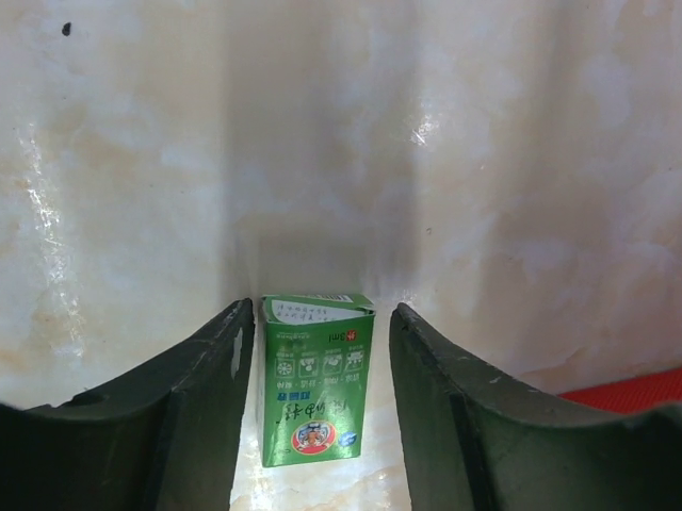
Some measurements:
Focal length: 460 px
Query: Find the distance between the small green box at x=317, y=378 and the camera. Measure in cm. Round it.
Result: About 14 centimetres.
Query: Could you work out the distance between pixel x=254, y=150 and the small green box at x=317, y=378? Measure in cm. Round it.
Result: About 7 centimetres.
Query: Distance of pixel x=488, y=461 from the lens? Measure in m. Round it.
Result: About 0.06 metres.
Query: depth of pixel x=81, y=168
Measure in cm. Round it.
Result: About 12 centimetres.
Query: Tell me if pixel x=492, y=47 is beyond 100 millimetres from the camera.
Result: Yes.
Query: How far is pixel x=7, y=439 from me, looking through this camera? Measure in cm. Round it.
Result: About 4 centimetres.
